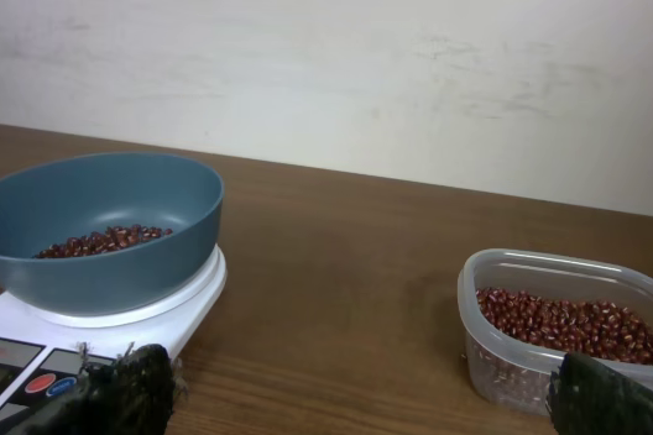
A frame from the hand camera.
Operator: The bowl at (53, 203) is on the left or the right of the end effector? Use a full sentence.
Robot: The lateral correction needed for the bowl at (53, 203) is to the left.
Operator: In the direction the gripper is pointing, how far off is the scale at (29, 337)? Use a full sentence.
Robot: In the pointing direction, the distance still to close between the jaws and the scale at (29, 337) is 145 millimetres.
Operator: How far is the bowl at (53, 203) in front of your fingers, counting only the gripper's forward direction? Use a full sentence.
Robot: To be level with the bowl at (53, 203), the gripper must still advance 239 millimetres.
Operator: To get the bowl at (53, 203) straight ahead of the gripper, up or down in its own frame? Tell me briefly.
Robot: You'd move down.
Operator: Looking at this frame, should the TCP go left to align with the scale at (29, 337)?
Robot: yes
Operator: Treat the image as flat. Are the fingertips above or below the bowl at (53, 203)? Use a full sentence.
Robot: In the image, the fingertips are below the bowl at (53, 203).
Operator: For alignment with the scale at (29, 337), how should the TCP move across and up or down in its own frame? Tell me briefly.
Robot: It's 237 millimetres to the left and 118 millimetres down.
